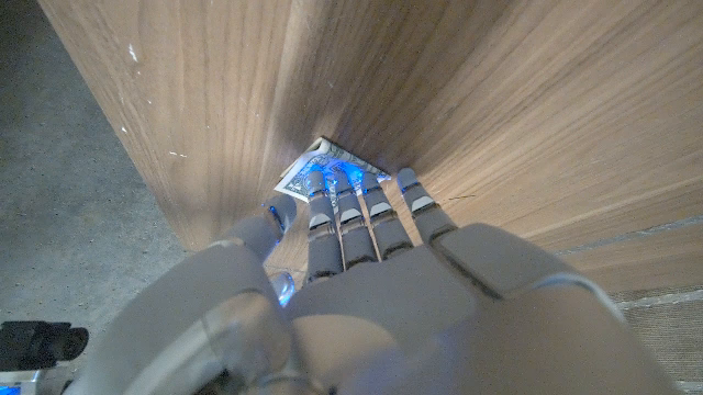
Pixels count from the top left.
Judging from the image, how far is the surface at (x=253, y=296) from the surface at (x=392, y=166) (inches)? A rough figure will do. 6
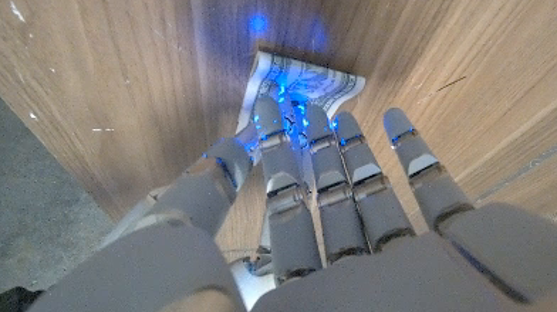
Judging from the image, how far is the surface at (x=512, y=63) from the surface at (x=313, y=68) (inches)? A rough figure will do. 6
